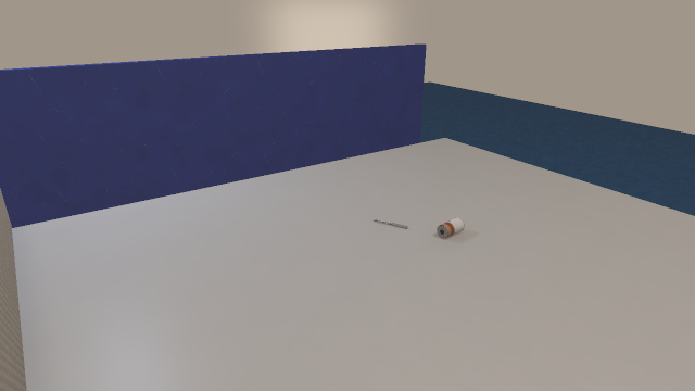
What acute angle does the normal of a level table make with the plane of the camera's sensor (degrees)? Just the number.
23
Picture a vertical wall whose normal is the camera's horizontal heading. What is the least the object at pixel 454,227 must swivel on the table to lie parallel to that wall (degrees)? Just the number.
41
